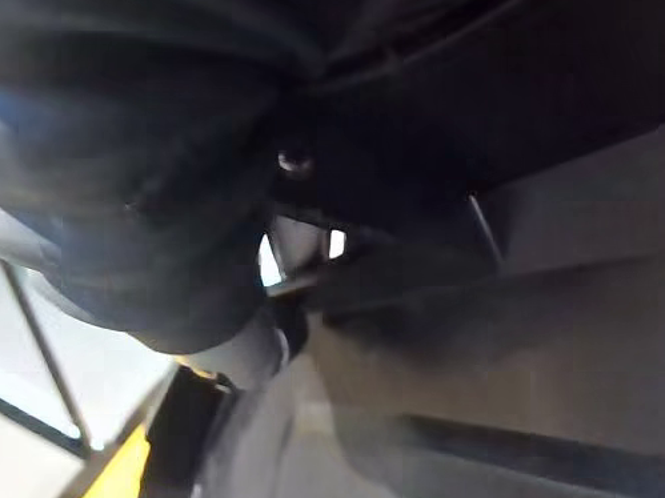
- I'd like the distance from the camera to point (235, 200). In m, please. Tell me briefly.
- The z-distance from the camera to point (235, 200) is 0.067m.
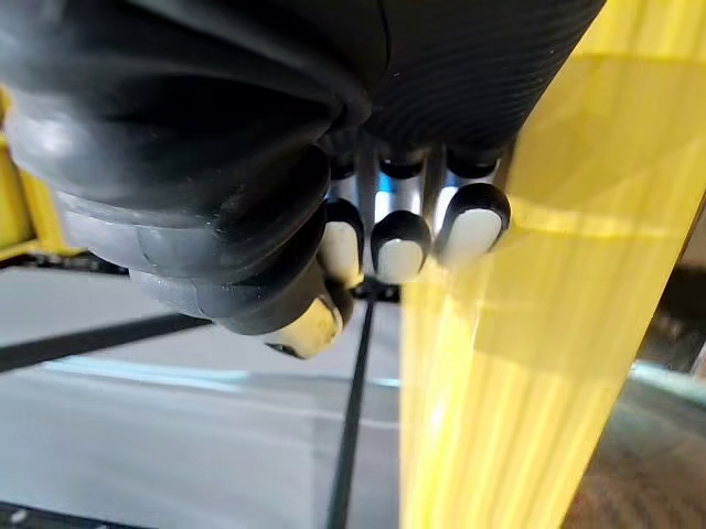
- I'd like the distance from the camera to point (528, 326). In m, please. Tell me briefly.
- The z-distance from the camera to point (528, 326) is 0.126m.
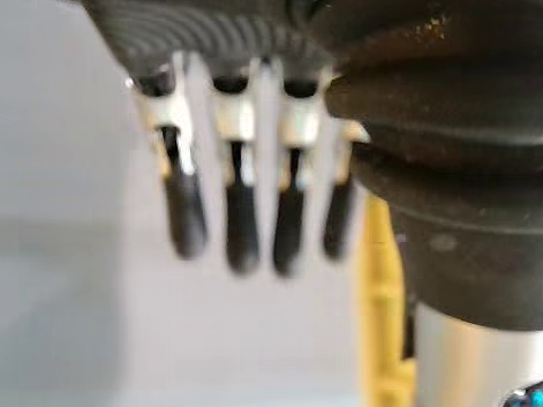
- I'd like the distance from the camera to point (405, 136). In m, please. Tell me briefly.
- The z-distance from the camera to point (405, 136) is 0.087m.
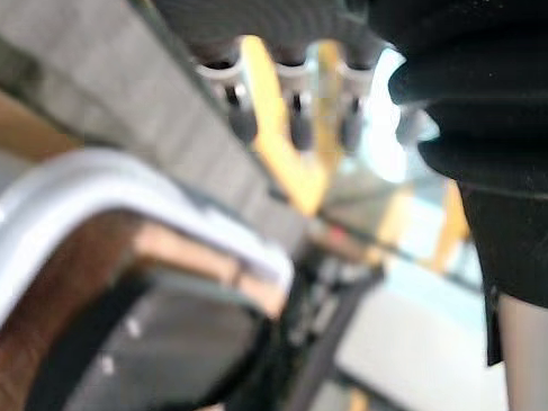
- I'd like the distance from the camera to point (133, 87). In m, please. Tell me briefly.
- The z-distance from the camera to point (133, 87) is 0.703m.
